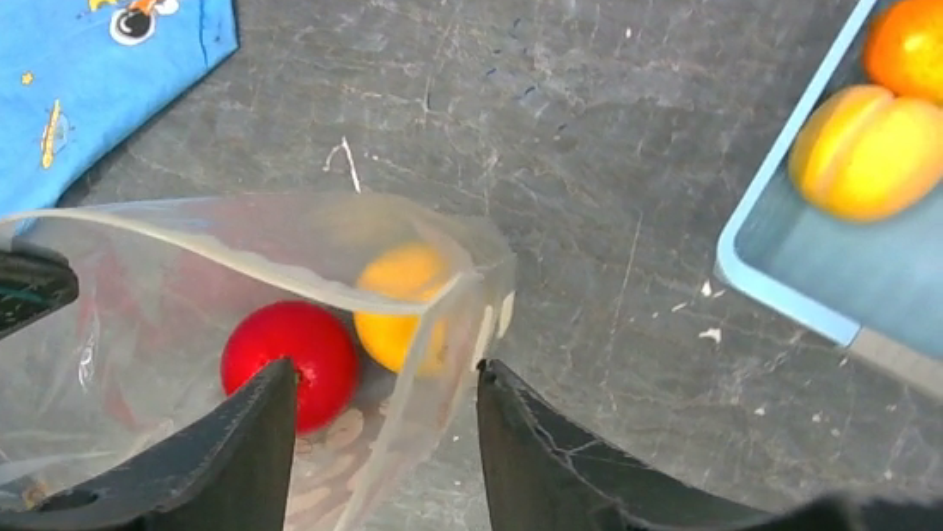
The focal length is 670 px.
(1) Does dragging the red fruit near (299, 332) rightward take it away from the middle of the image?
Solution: no
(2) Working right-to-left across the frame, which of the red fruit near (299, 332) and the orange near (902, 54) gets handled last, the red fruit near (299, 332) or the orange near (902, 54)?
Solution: the red fruit
